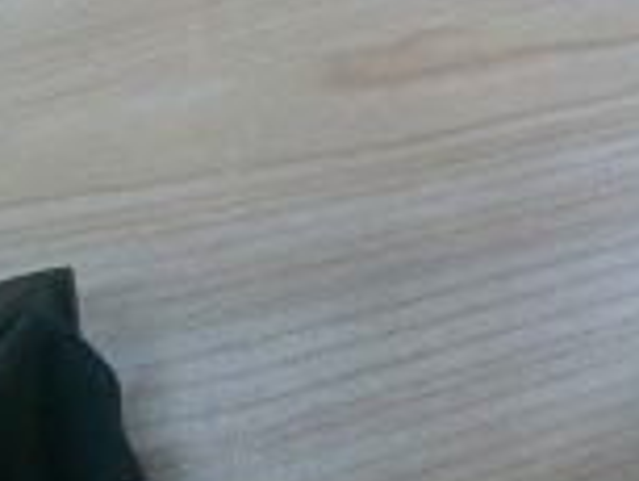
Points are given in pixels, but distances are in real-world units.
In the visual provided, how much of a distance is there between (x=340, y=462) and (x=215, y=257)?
0.031 metres

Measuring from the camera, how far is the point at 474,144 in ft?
0.406

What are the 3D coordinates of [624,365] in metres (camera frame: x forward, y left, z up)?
(0.107, -0.037, -0.015)

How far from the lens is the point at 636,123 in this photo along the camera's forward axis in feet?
0.407

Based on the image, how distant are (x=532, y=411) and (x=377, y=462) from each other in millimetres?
19

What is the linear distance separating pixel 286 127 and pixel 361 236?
20 mm

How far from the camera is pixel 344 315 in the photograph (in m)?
0.112

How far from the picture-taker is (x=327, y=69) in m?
0.131

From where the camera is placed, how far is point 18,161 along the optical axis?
12.6 cm

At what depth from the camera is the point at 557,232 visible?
117 mm

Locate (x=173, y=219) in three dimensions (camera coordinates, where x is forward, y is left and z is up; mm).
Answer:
(120, 19, 3)

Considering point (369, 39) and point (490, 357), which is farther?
point (369, 39)

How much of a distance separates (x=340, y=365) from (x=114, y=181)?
0.040 meters

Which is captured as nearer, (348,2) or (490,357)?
(490,357)

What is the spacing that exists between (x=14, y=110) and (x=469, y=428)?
2.99 inches

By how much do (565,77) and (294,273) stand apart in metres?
0.049

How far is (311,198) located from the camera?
0.396 feet

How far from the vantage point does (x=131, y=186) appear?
12.3 cm

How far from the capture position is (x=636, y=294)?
11.2 centimetres

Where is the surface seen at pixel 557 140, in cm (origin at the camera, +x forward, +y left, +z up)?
(12.3, -3.3, 1.4)

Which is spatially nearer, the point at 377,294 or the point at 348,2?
the point at 377,294
